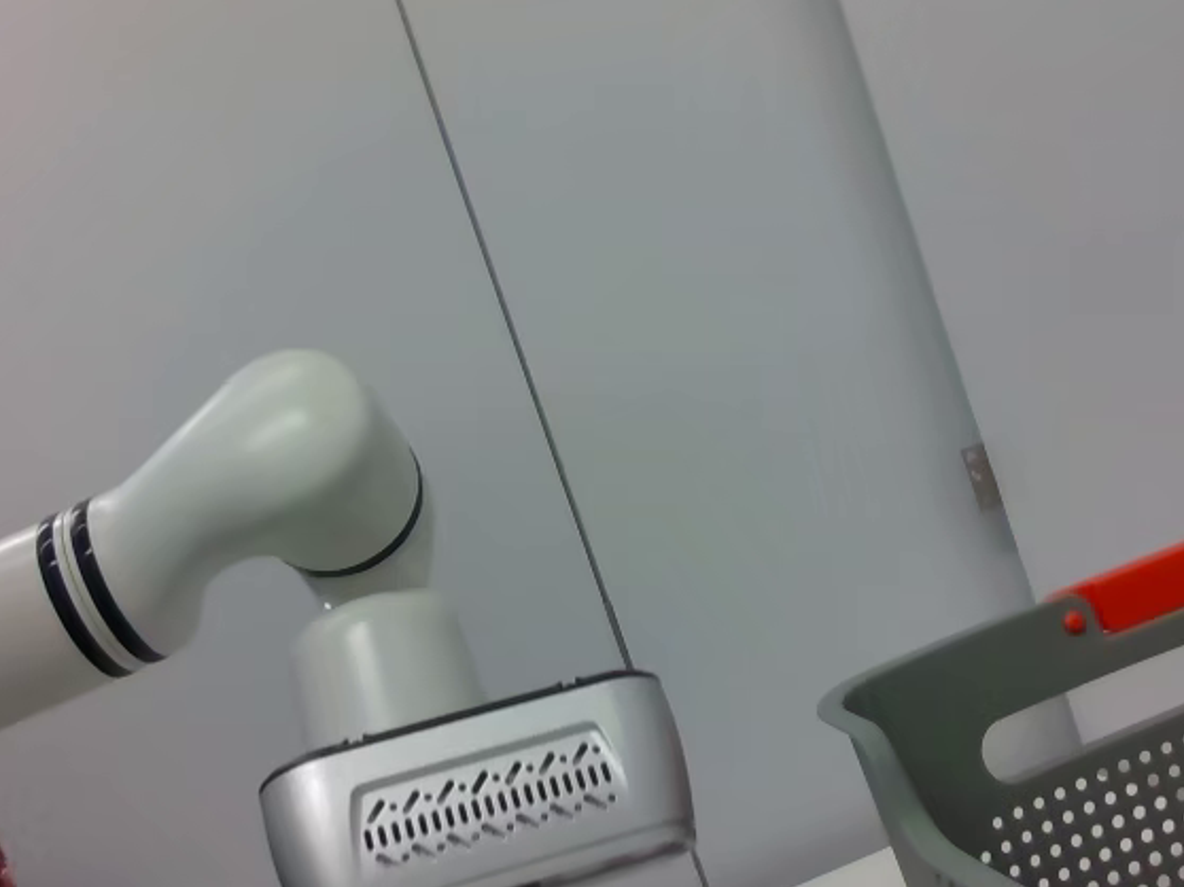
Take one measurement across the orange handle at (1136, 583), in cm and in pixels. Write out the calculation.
True size ≈ 2.4 cm
Endpoints: (1129, 563), (1150, 618)
Size in pixels = √((1150 - 1129)² + (618 - 563)²) = 59 px
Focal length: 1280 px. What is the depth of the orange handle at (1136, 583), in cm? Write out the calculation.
Depth = focal length · true size / size in pixels = 1280 · 2.4 / 59 = 52.1 cm
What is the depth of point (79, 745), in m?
0.785
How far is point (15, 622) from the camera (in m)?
0.423
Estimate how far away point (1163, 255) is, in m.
0.671
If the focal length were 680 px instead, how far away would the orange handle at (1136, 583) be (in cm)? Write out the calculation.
Depth = focal length · true size / size in pixels = 680 · 2.4 / 59 = 27.7 cm
